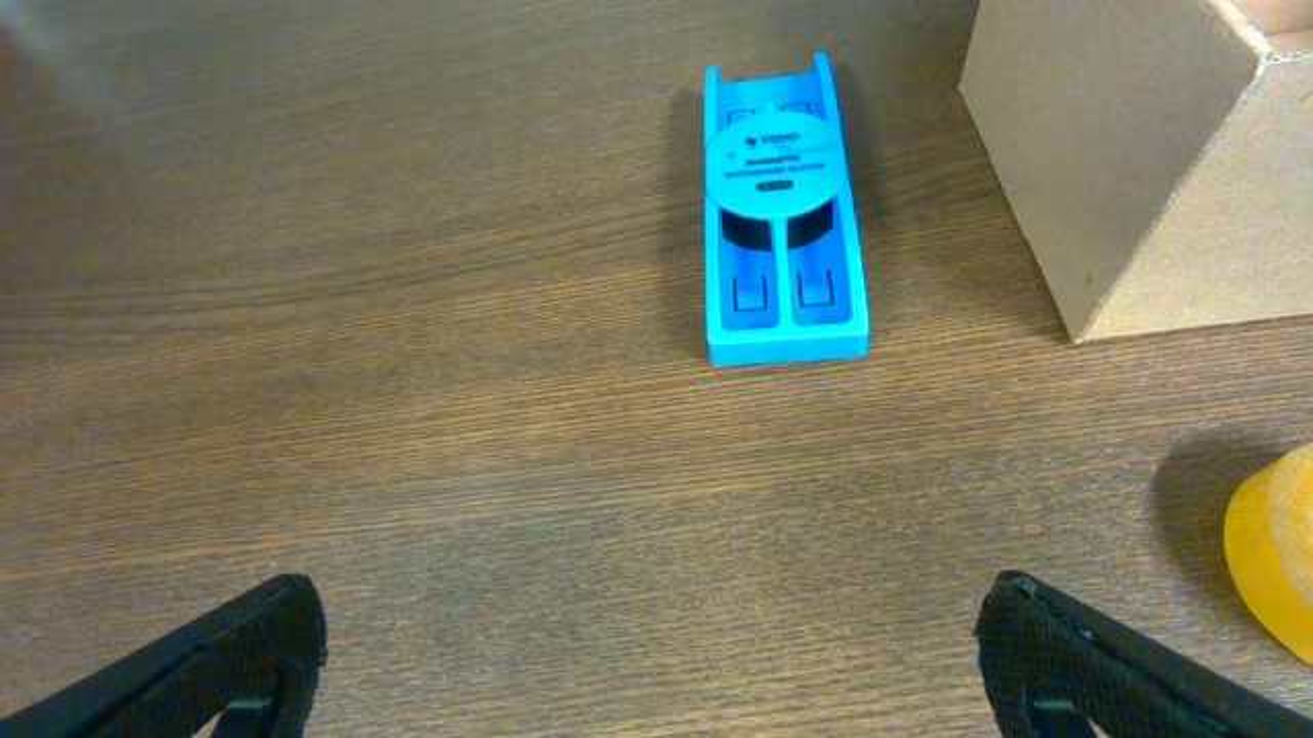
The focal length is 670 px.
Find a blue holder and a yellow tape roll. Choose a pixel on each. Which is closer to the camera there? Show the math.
Blue holder: pixel (780, 214), depth ≈ 23.0 cm
Yellow tape roll: pixel (1277, 542), depth ≈ 16.2 cm
Depths: 16.2 < 23.0
Closer to the camera: yellow tape roll
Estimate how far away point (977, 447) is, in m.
0.204
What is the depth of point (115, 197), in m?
0.343
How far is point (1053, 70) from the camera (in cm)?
19.9
